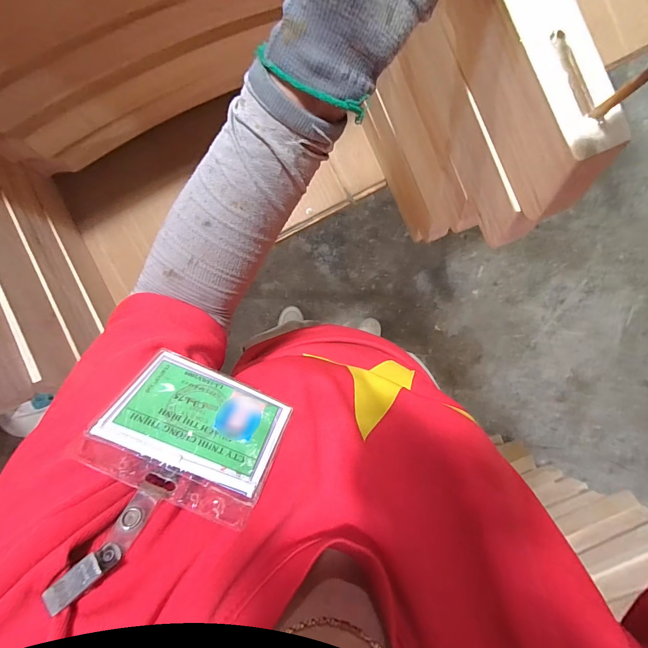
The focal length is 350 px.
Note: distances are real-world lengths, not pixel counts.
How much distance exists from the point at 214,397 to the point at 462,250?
4.309ft

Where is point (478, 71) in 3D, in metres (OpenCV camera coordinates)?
(0.096, -0.157, 0.219)

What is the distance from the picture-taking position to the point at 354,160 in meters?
0.542

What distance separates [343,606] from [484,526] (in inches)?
3.50

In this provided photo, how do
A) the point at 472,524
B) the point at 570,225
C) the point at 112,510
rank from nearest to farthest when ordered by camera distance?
the point at 112,510 → the point at 472,524 → the point at 570,225

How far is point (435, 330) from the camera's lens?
138.6 cm

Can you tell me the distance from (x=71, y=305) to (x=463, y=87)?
49.3cm

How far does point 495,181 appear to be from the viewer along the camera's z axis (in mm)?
248

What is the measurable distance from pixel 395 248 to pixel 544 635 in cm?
126.6

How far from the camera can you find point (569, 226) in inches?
52.62

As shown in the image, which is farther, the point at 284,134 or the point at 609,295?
the point at 609,295

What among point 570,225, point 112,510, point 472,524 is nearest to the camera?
point 112,510

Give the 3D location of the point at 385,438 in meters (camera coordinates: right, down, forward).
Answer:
(0.041, 0.076, 0.234)

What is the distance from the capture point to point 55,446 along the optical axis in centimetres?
18.5

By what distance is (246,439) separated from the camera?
0.213 meters

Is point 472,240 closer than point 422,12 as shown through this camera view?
No

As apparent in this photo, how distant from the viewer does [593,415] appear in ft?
4.762

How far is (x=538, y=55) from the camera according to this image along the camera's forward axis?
176 millimetres

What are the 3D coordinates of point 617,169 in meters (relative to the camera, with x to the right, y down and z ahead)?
(1.109, -0.585, 1.326)

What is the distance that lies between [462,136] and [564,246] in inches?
54.32

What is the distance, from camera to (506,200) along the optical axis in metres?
0.246

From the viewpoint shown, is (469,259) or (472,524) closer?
(472,524)

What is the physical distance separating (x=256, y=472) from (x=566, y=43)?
0.279 meters
